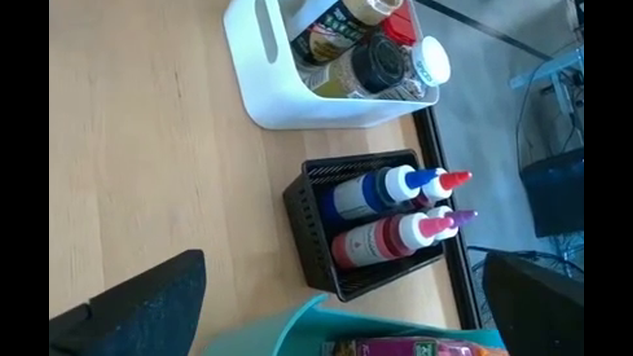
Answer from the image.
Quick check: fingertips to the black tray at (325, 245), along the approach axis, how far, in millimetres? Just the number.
197

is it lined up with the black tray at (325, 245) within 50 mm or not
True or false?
False.

